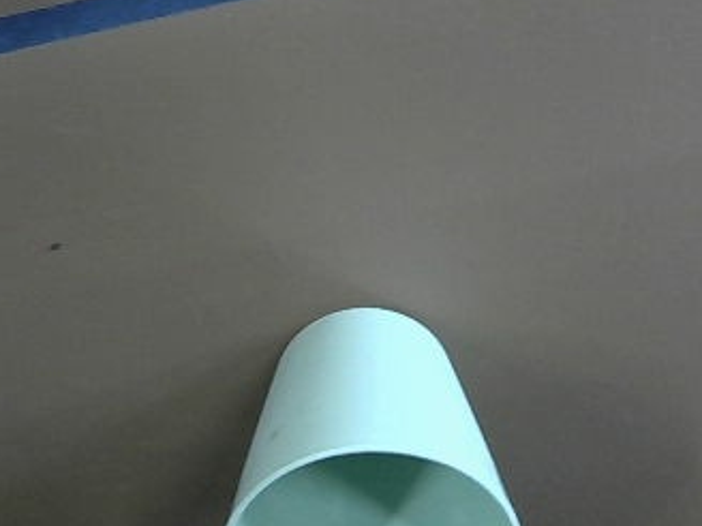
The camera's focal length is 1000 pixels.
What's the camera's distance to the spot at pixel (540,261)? 313 millimeters
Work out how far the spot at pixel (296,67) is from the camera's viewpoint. 281 millimeters
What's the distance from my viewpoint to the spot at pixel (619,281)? 317 millimeters
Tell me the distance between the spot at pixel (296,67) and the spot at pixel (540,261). 99 millimeters
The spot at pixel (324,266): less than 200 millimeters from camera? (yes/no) No
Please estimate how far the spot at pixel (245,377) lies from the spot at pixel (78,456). 67 millimeters
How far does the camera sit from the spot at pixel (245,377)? 332 millimeters
